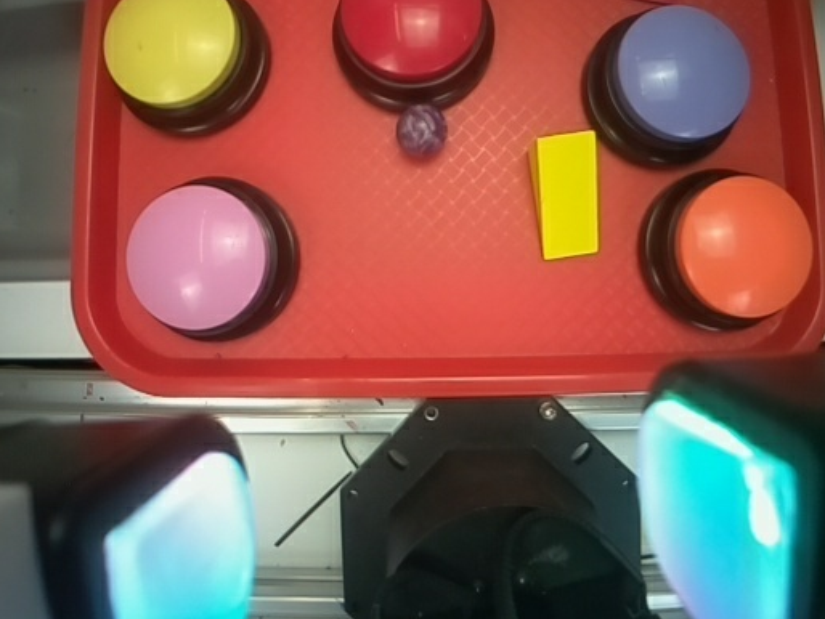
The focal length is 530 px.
1. Could a parallel gripper set to 0.01 metres close around the small glossy dark purple ball at pixel (419, 130)? Write 1 for yes and 0 for no.
0
2. what depth is the red button at pixel (413, 13) at
Report lengths in metres. Digits only.
0.25
3. Work out how far the red tray at pixel (443, 372) is from the small glossy dark purple ball at pixel (419, 130). Report lengths in metres. Digits only.
0.12
